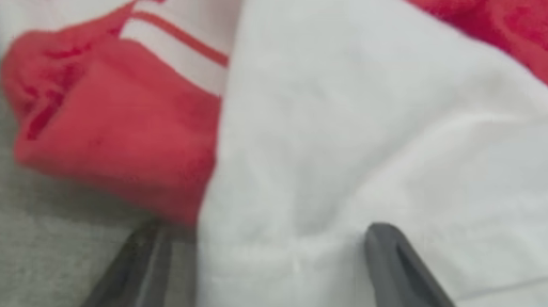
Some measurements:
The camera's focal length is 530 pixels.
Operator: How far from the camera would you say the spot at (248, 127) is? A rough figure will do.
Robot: 9 cm
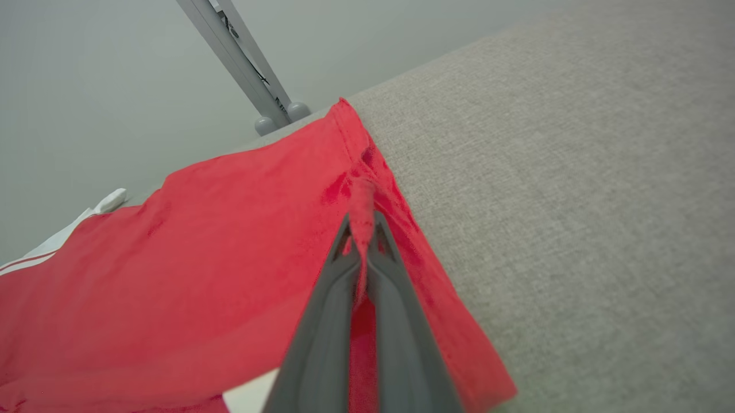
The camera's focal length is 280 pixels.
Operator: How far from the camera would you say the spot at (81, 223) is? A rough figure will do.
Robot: 25 cm
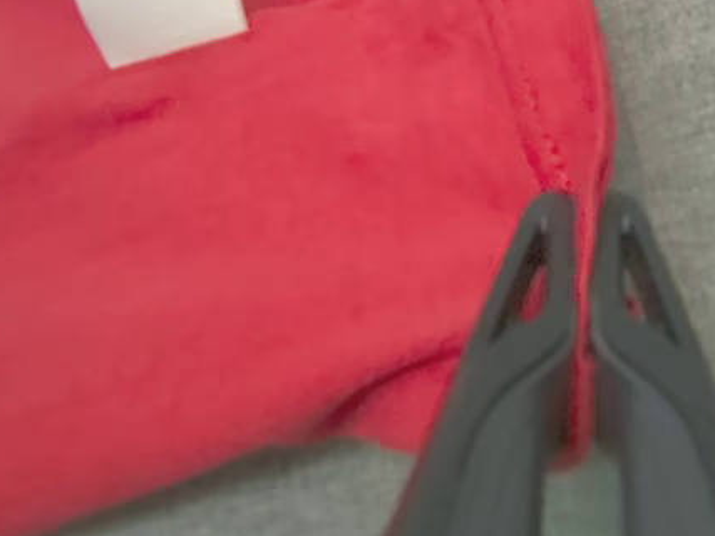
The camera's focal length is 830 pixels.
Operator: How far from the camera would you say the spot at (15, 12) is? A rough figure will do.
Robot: 19 cm
